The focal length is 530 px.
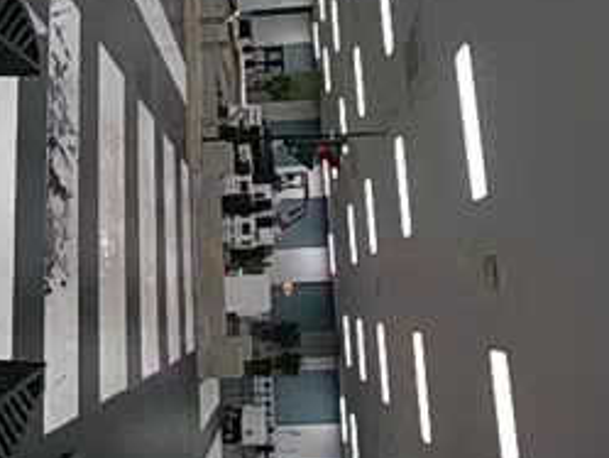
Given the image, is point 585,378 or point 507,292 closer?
point 585,378

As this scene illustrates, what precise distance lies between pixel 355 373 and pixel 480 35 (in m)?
8.877

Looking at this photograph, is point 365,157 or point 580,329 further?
point 365,157

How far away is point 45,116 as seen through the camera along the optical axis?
7.919 ft

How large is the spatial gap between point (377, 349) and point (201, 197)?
4077 mm

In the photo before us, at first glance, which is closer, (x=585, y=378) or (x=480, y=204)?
(x=585, y=378)

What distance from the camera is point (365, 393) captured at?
10.469 m

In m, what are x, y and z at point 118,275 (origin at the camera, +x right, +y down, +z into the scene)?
(-1.250, 0.313, 3.453)

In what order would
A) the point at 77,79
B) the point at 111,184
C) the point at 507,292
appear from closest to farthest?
1. the point at 77,79
2. the point at 111,184
3. the point at 507,292

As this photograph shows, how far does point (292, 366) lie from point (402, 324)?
25.811ft

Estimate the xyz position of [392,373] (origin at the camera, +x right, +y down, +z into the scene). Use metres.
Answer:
(1.263, 2.126, 8.091)

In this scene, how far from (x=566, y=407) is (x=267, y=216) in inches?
290.52

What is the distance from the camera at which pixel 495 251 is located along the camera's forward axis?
4.165 m

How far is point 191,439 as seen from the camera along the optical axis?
18.969ft

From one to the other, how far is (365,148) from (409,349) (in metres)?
3.508

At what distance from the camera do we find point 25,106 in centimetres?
220.8

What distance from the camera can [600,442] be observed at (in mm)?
2968

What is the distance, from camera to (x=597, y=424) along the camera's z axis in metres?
2.992

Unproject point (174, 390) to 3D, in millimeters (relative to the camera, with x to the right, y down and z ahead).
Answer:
(-1259, 1561, 5051)

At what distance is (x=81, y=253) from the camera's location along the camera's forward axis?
2798 mm

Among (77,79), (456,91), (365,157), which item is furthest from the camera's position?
(365,157)

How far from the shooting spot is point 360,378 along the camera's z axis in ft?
36.502

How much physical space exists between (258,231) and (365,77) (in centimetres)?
334.5
